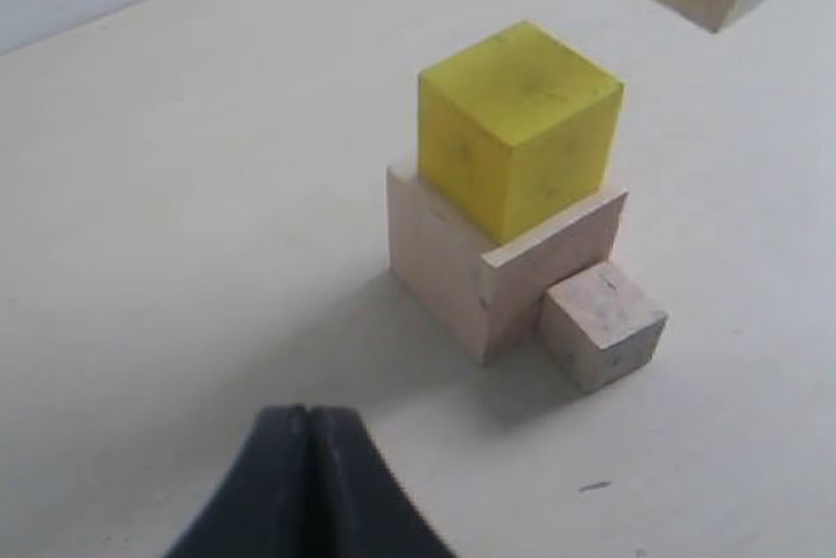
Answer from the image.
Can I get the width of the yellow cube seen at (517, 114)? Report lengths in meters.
0.091 meters

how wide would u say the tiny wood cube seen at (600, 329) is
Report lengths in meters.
0.053 meters

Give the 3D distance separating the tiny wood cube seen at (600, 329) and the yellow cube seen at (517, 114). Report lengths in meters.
0.118 meters

